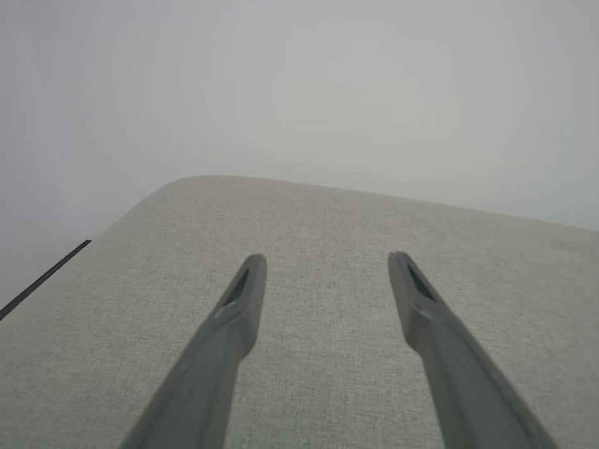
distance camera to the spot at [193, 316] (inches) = 10
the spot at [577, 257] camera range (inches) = 13
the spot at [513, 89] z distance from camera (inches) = 20
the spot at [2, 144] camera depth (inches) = 24
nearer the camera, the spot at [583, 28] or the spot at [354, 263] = spot at [354, 263]
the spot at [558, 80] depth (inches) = 19
